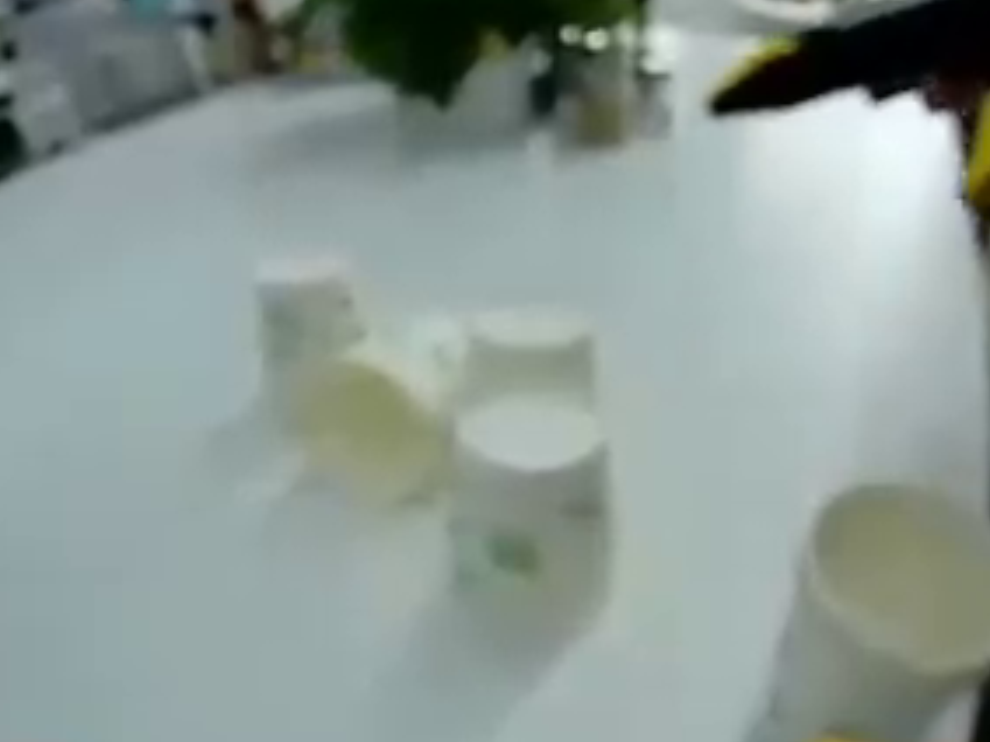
Does the cup at (529, 519) stretch wider than 9.4 cm? Return a boolean. false
Need depth of the cup at (529, 519) from the camera. (in cm) Use a full sentence. The distance from the camera to the cup at (529, 519) is 24.8 cm.
